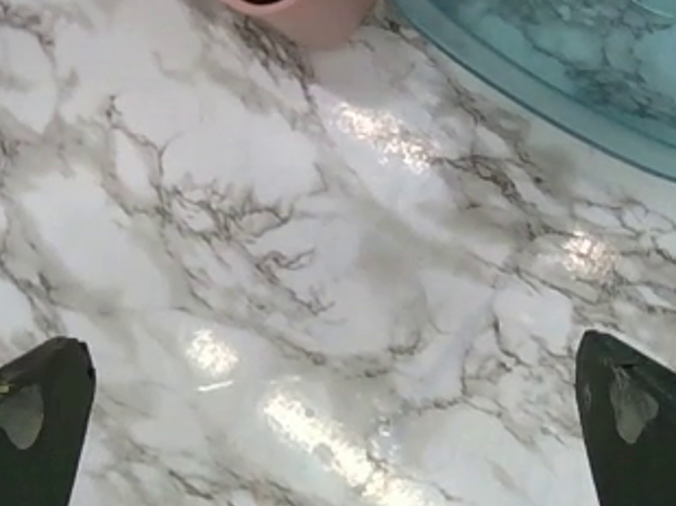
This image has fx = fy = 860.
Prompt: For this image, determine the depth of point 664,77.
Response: 0.423 m

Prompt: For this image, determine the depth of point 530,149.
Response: 0.442 m

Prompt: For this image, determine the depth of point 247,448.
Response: 0.478 m

